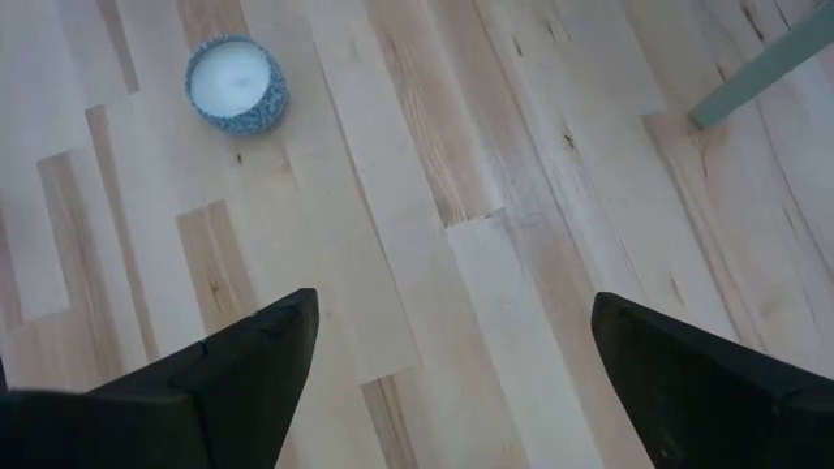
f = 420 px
Is the blue-and-white candle cup leftward or rightward of the gripper?
a. left
b. right
=> a. left
